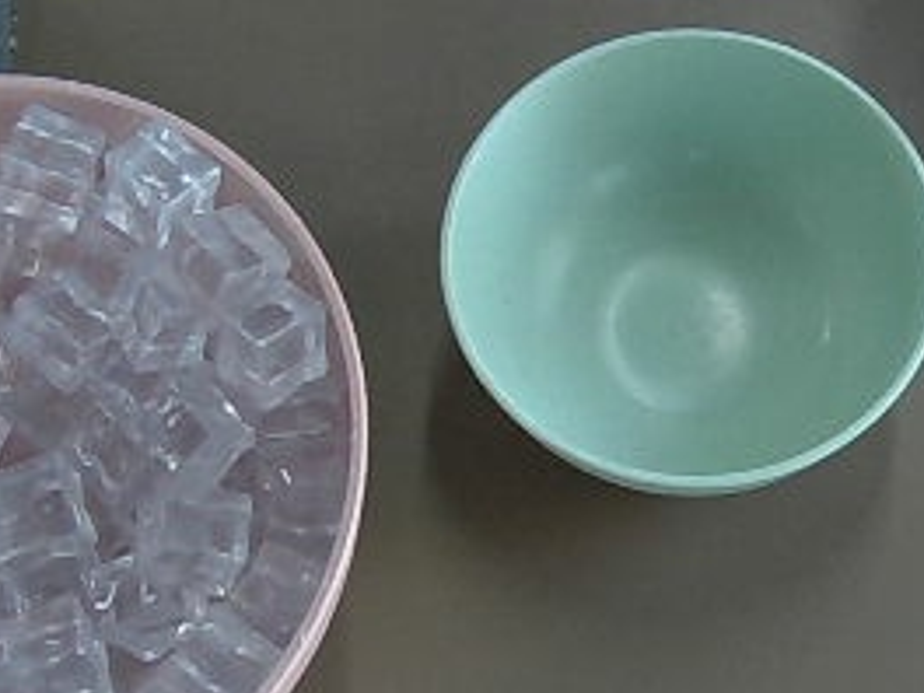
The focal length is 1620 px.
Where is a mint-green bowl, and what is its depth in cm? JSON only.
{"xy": [694, 236], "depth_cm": 47.8}
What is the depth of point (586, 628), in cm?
45.6
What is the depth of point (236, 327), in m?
0.390
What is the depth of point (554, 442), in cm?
41.5
